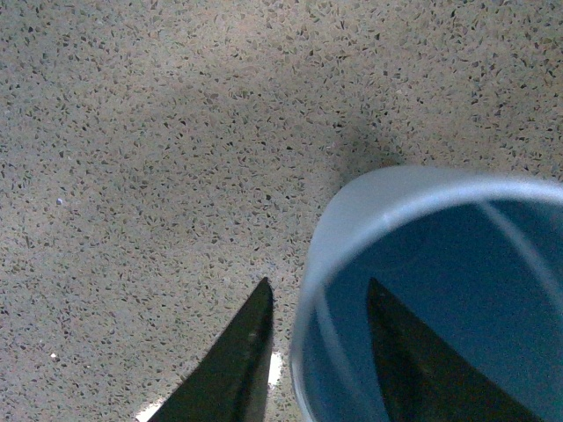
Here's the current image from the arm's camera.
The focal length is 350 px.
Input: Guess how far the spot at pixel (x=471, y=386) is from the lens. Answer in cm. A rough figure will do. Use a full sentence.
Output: The estimated depth of the spot at pixel (x=471, y=386) from the camera is 6 centimeters.
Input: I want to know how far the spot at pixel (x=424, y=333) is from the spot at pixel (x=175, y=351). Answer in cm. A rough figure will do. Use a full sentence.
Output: The distance from the spot at pixel (x=424, y=333) to the spot at pixel (x=175, y=351) is 15 centimeters.
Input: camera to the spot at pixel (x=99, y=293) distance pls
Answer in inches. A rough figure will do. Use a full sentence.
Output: The spot at pixel (x=99, y=293) is at a depth of 7 inches.
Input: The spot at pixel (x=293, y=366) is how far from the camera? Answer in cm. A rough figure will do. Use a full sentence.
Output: The spot at pixel (x=293, y=366) sits 8 centimeters from the camera.
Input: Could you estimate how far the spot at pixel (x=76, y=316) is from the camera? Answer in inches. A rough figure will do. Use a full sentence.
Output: The spot at pixel (x=76, y=316) lies at roughly 7 inches from the camera.
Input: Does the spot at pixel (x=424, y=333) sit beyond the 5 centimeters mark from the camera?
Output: yes
